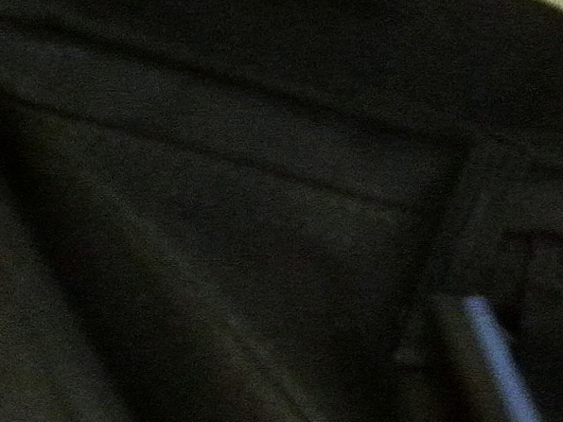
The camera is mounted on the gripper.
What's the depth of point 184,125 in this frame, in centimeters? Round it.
roughly 20 centimeters

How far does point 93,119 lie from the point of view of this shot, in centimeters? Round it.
roughly 20 centimeters

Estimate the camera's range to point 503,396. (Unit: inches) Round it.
roughly 5 inches

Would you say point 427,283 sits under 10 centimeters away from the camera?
no

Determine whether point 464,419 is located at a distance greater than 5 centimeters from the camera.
yes

